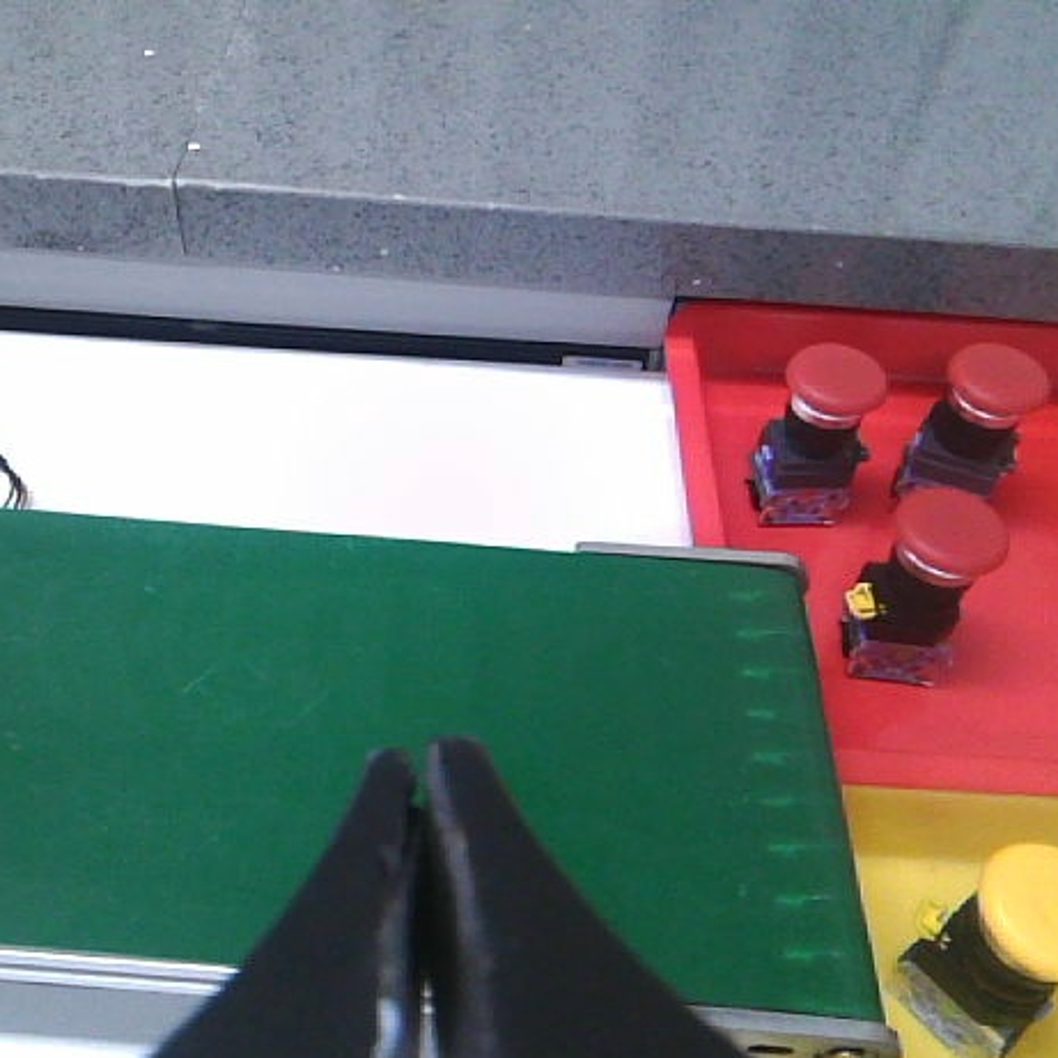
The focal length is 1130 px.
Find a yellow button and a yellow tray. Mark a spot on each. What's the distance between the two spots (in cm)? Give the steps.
Yellow button: pixel (1054, 919), depth: about 30.1 cm
Yellow tray: pixel (921, 843), depth: about 38.6 cm
Gap across the image: about 0.5 cm
Depth gap = 38.6 - 30.1 = 8.5 cm
Straight-line distance = sqrt(gap across the image^2 + depth gap^2) = sqrt(0.5^2 + 8.5^2) = 8.5 cm
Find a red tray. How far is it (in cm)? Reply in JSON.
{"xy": [1040, 712], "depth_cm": 42.9}
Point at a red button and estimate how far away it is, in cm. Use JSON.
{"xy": [953, 540], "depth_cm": 38.7}
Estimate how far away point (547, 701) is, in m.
0.350
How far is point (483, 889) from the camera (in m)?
0.084
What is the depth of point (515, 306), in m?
0.535
